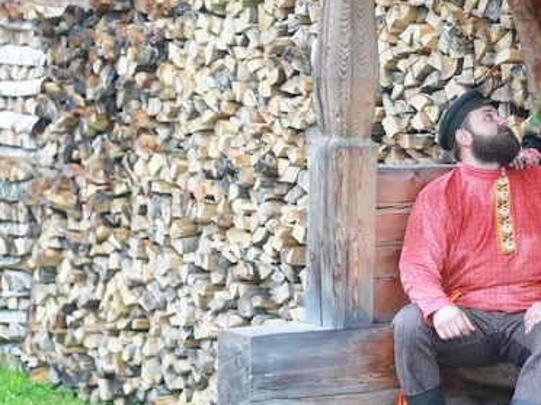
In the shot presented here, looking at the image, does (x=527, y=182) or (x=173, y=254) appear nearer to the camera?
(x=527, y=182)

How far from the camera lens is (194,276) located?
12.1 meters

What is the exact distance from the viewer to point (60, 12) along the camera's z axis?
13672 millimetres

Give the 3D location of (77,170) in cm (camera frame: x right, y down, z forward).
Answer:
(-99, -16, 1333)

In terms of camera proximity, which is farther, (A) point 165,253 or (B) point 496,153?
(A) point 165,253

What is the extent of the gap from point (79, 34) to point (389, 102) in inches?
123

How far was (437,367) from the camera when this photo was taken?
27.1 ft

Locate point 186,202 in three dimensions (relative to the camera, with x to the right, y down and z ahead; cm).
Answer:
(-39, 0, 1216)

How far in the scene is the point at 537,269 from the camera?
332 inches

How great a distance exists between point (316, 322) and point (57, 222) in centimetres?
525

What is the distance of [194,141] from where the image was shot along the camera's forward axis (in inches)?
478

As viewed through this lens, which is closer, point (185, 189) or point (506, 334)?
point (506, 334)

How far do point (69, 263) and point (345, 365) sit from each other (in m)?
5.23

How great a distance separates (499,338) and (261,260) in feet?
11.1

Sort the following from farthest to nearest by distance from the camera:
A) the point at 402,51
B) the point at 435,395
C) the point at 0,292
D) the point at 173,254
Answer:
1. the point at 0,292
2. the point at 173,254
3. the point at 402,51
4. the point at 435,395

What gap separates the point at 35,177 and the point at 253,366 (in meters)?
6.07

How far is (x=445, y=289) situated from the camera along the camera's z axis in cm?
854

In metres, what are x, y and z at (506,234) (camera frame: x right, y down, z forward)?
(0.77, 0.10, 8.43)

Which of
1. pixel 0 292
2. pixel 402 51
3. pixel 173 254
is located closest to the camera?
pixel 402 51

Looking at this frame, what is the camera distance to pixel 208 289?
12068 millimetres

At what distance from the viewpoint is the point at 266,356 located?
826 centimetres

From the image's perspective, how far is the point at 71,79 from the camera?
1345 centimetres

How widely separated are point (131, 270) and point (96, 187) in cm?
53
